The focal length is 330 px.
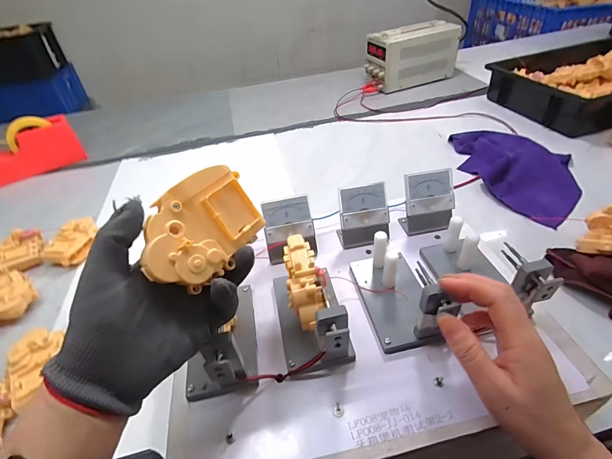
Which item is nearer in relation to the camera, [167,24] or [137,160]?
[137,160]

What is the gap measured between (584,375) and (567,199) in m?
0.39

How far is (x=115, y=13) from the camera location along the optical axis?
2027 millimetres

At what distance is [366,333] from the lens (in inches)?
14.06

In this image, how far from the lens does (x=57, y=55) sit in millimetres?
1785

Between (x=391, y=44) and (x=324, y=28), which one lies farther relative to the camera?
(x=324, y=28)

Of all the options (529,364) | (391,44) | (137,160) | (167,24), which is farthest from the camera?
(167,24)

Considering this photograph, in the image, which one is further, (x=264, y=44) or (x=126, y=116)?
(x=264, y=44)

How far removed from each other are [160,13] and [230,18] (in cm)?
43.4

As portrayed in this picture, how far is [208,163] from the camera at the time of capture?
0.80m

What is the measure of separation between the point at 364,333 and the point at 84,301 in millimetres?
259

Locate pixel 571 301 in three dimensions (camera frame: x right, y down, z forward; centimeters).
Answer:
(36.3, 9.9, 45.3)

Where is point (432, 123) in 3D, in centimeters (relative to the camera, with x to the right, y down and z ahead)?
(33.7, -28.1, 87.4)

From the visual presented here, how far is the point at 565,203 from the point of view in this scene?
576 mm

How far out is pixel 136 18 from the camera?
6.766 ft

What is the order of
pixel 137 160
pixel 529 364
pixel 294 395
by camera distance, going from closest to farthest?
pixel 529 364
pixel 294 395
pixel 137 160

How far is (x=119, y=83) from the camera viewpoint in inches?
87.91

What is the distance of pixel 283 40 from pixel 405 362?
2350 mm

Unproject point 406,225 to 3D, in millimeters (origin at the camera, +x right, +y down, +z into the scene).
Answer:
(143, -7, 471)

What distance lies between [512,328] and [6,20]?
2.78m

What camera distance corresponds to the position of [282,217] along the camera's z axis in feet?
1.40

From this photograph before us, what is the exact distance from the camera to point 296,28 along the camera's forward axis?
7.103ft

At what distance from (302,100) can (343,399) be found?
2.903 ft
